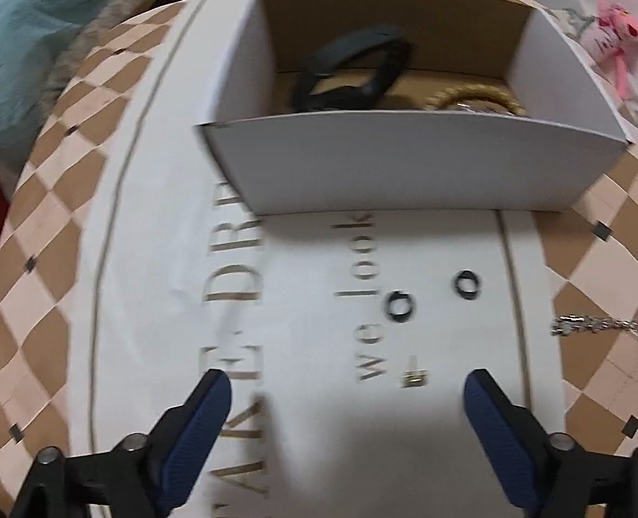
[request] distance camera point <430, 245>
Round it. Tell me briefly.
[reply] The depth of point <430, 245> is 16 cm.
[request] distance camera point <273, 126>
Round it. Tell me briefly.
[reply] The depth of point <273, 126> is 11 cm.
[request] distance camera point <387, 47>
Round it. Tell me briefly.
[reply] The depth of point <387, 47> is 14 cm.
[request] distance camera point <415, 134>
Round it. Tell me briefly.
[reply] The depth of point <415, 134> is 11 cm.
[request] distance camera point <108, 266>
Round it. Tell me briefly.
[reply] The depth of point <108, 266> is 17 cm.
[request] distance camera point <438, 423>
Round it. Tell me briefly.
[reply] The depth of point <438, 423> is 13 cm.
